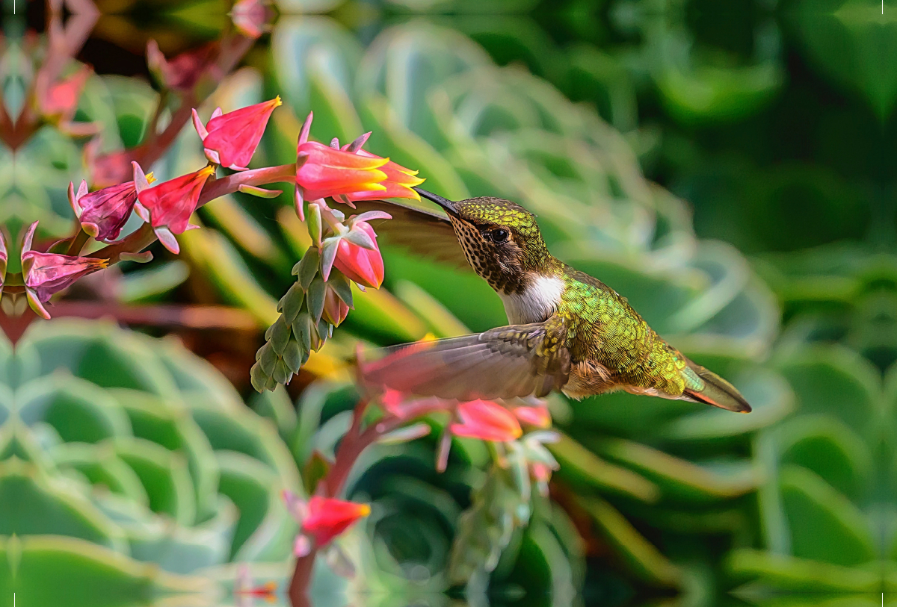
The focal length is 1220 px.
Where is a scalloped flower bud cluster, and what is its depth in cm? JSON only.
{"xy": [329, 248], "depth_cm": 18.3}
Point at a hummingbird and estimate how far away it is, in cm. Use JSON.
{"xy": [539, 322], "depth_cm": 23.3}
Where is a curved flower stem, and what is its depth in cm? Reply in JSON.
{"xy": [205, 197], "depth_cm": 18.1}
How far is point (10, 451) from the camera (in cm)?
26.8
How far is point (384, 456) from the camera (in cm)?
33.3
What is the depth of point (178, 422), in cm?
29.7
